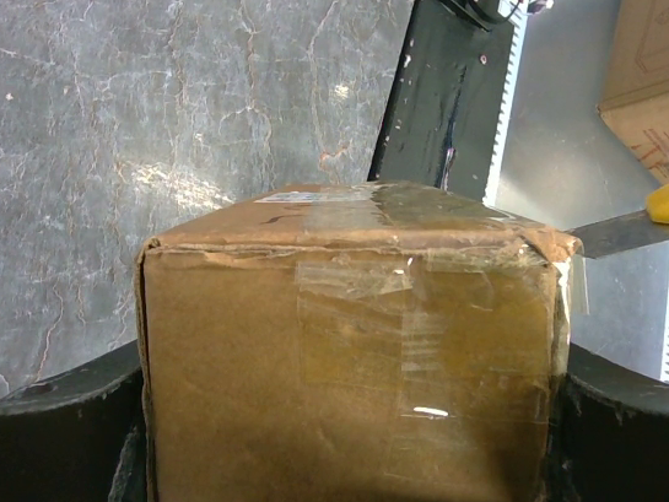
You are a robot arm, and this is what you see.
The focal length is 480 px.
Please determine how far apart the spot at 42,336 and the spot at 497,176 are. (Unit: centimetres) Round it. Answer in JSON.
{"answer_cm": 37}
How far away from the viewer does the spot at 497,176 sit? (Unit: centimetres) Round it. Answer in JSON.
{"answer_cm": 44}
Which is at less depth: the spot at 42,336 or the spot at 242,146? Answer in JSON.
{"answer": "spot at 42,336"}
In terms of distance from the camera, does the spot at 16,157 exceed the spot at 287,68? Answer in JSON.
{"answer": false}
